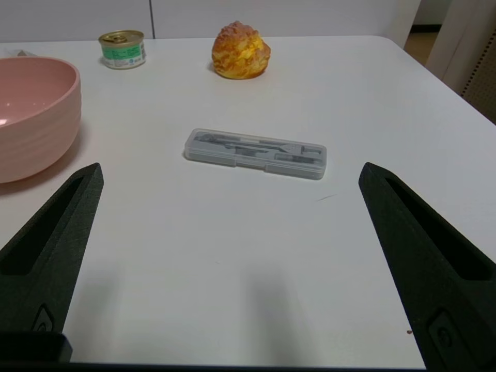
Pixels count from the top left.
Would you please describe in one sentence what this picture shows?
An open dark gripper faces a white table with a clear plastic case, a pink bowl-like container, a small can and a golden-brown item that looks like a pastry.
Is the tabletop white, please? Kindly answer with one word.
Yes
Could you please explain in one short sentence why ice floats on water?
Ice floats because it is less dense than liquid water.
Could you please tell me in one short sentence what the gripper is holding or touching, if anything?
The gripper is open and isn't holding anything.
